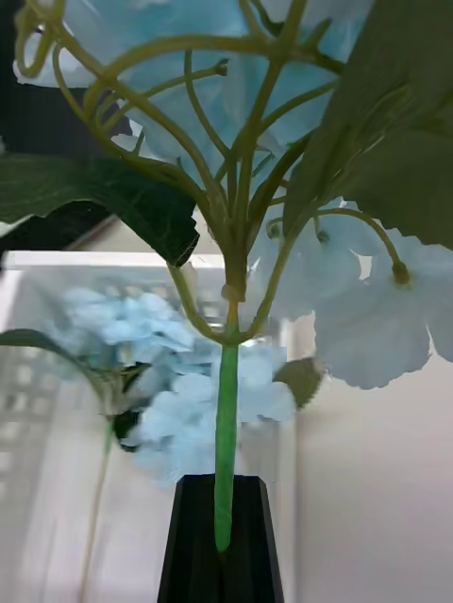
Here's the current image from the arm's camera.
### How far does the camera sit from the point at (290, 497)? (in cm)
Close to 32.9 cm.

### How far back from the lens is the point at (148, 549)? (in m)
That's 0.346 m.

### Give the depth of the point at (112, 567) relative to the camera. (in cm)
About 34.2 cm.

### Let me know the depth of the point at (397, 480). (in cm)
About 36.5 cm from the camera.

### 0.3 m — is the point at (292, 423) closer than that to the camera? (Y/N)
N

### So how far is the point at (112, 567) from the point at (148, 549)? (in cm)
roughly 3.6 cm

